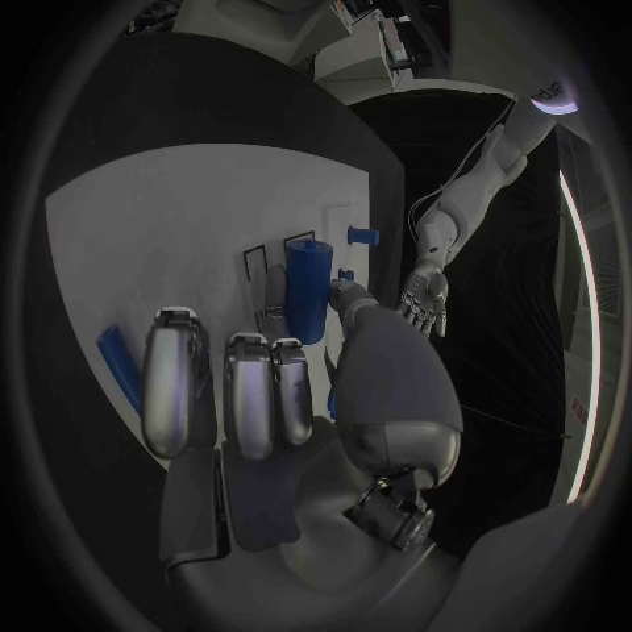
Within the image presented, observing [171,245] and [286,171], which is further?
[286,171]

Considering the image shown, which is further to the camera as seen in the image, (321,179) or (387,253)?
(387,253)

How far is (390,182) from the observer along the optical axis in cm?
40.4

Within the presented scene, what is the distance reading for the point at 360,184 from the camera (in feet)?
0.871

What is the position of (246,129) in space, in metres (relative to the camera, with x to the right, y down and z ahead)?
(-0.052, -0.120, 0.107)

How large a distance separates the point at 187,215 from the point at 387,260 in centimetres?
47.2

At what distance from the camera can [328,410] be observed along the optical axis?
12.18 inches

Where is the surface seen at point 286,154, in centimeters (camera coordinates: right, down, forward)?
(-2.4, -12.3, 14.3)

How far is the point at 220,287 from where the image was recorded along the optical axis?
0.392 ft

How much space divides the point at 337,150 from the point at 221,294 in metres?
0.214

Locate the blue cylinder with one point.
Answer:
[311,291]

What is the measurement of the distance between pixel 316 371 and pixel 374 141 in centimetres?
38.9

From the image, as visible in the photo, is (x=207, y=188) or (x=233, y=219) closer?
(x=207, y=188)

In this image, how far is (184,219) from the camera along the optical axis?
3.54 inches

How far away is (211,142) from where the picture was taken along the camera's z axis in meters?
0.090

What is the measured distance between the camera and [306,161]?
0.163 meters

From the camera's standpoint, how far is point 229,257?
0.121m

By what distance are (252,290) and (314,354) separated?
128mm
